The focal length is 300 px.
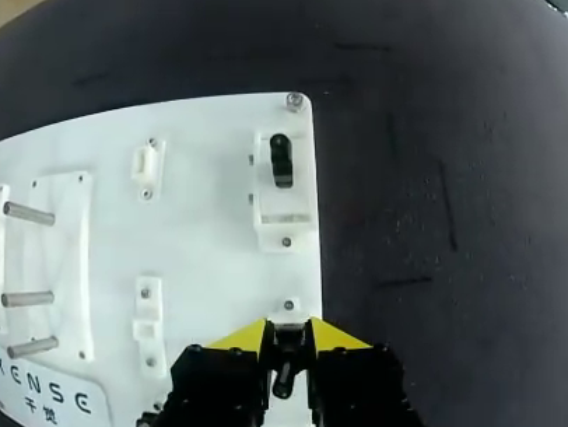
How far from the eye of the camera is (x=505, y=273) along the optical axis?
0.154 metres

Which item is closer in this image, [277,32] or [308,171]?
[308,171]

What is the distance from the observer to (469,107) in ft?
0.574

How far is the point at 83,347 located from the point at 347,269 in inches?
6.63

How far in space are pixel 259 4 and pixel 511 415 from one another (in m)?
0.379

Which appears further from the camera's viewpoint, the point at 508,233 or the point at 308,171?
the point at 508,233

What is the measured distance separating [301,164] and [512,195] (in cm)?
15.5

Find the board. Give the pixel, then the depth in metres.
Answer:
(206, 237), 0.153 metres

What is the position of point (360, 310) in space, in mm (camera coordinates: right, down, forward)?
(41, 53, 153)

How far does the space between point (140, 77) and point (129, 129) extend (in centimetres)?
4.9

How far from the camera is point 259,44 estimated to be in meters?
0.185

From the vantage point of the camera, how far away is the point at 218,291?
0.488 ft

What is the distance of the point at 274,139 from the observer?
0.348 ft

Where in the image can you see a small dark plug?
[280,375]

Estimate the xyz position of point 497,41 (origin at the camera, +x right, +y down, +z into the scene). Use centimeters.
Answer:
(19.8, -16.4, 18.9)

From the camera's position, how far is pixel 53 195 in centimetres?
15.4

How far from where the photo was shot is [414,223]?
0.161m

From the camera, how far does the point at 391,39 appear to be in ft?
0.608

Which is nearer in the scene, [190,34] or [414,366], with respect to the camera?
[414,366]
